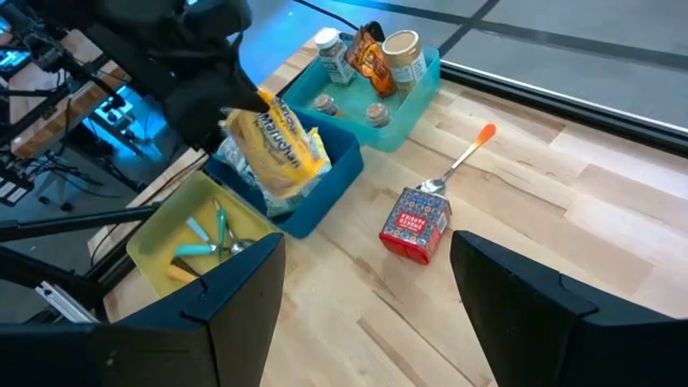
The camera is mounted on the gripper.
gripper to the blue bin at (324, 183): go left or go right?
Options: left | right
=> left
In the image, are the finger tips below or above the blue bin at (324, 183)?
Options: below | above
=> below
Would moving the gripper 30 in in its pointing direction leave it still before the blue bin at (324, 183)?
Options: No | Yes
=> No
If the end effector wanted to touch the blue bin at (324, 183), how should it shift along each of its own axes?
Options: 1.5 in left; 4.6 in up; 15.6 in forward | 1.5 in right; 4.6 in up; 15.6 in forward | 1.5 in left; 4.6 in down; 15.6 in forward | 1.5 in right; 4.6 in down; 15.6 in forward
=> 1.5 in left; 4.6 in down; 15.6 in forward
